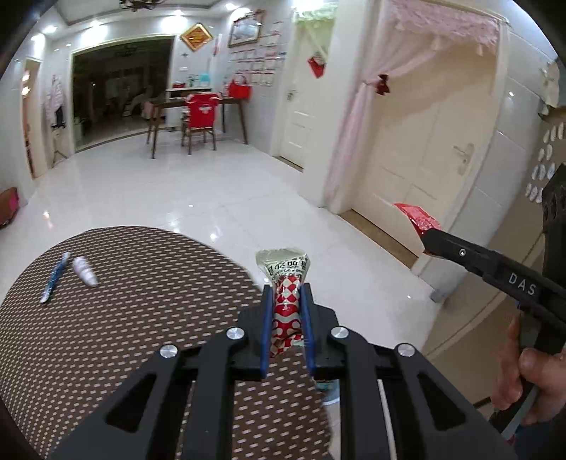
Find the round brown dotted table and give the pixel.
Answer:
[106, 336]

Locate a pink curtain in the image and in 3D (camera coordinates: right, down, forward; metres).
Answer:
[357,134], at (0.535, -0.746, 1.419)

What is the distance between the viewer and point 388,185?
63.36 inches

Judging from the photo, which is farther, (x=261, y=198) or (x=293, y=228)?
(x=261, y=198)

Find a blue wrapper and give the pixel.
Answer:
(55,278)

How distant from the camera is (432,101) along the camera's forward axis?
3.456 ft

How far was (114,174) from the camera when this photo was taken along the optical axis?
185.6cm

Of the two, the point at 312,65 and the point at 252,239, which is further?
the point at 312,65

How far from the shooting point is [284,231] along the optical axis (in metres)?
1.535

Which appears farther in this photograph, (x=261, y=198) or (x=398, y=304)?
(x=261, y=198)

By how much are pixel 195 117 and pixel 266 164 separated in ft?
3.577

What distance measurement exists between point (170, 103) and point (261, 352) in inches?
116.36

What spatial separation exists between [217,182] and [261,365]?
207.4 cm

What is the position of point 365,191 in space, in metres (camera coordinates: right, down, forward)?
(0.710, -0.395, 1.799)

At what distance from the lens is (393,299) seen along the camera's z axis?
3.898ft

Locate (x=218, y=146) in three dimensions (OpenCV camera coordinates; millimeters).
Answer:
(-949, -1280, 2822)

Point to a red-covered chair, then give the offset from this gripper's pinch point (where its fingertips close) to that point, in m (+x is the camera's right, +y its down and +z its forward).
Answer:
(200, 117), offset (-1.033, -1.488, 2.100)

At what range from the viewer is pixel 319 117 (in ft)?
5.017

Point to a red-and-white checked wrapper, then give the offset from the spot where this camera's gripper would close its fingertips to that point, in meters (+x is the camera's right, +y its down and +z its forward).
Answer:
(287, 304), offset (0.002, 0.002, -0.017)

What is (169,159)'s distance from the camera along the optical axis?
7.551 feet

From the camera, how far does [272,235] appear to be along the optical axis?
1.472 metres

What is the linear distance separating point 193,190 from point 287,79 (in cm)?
172.5

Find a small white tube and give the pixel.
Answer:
(85, 271)
